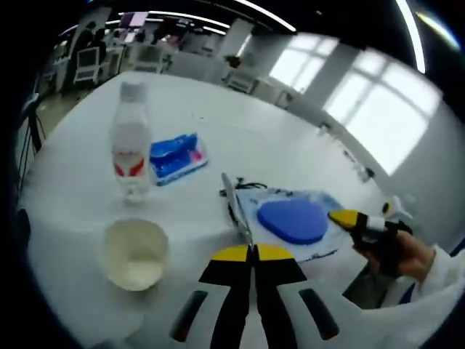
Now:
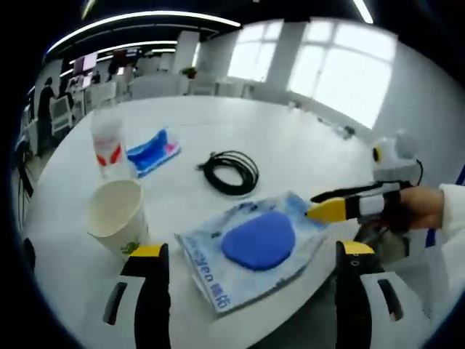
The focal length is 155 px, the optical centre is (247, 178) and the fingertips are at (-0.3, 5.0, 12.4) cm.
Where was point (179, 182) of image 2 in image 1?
[202, 204]
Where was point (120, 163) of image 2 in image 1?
[140, 176]
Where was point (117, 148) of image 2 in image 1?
[139, 163]
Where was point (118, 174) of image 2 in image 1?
[136, 186]
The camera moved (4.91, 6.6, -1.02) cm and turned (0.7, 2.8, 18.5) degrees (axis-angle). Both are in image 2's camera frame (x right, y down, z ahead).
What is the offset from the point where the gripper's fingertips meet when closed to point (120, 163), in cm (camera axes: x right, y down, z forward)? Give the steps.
In image 1: (140, 176)
Lens distortion: too large to triangulate
Estimated depth ≈ 17.0 cm
Right of the camera ≈ -18.9 cm
Down from the camera ≈ -2.3 cm
From the fingertips = (right, down, depth) - fingertips = (-18.9, -2.3, 17.0) - (-0.3, 5.0, 12.4) = (-18.6, -7.3, 4.6) cm
If I closed now, would that point be between the fingertips? no
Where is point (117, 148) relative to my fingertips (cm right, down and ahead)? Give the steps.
In image 1: (139, 163)
Lens distortion: too large to triangulate
Estimated depth ≈ 15.6 cm
Right of the camera ≈ -18.4 cm
Down from the camera ≈ -4.3 cm
From the fingertips = (right, down, depth) - fingertips = (-18.4, -4.3, 15.6) - (-0.3, 5.0, 12.4) = (-18.1, -9.3, 3.2) cm
If I closed now, would that point be between the fingertips? no
